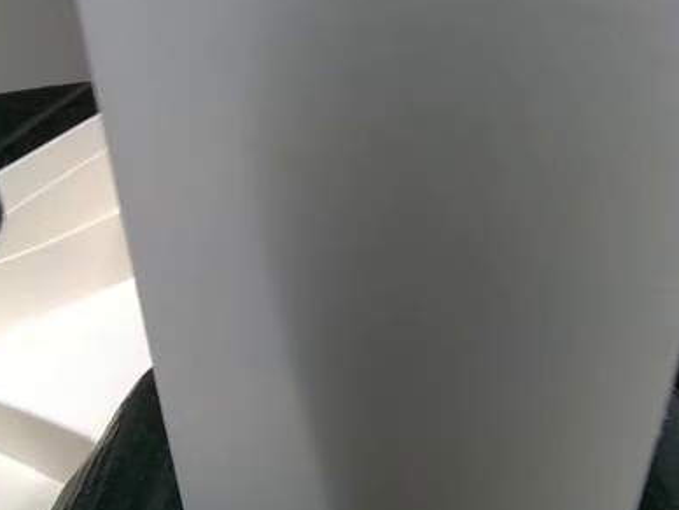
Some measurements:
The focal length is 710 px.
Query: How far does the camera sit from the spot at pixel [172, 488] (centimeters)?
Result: Approximately 6.0cm.
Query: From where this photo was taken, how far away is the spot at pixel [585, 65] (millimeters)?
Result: Approximately 47mm.
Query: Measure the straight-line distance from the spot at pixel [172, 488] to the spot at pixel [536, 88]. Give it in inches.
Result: Approximately 1.7in.
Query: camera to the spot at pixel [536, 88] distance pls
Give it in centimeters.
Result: Approximately 4.8cm.
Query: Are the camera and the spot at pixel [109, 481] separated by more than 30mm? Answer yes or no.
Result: Yes.
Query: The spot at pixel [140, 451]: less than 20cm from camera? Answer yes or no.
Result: Yes.
